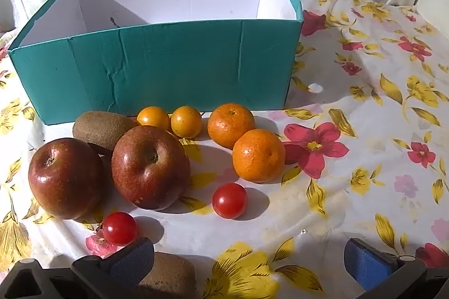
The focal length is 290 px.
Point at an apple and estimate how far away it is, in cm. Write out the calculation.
Pixel: (151, 172)
Edges: (125, 132), (173, 202)
Apparent size = sqrt((173 - 125)^2 + (202 - 132)^2) = 85 px
Actual size ≈ 6.7 cm
Distance from the camera = focal length * actual size / apparent size = 290 * 6.7 / 85 = 22.9 cm
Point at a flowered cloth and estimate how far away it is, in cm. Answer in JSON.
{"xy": [405, 154], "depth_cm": 30.3}
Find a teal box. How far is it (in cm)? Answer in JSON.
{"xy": [203, 34], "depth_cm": 22.6}
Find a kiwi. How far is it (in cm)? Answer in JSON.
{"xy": [101, 130], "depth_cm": 23.9}
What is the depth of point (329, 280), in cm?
21.9
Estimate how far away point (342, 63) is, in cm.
38.3
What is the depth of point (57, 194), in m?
0.190
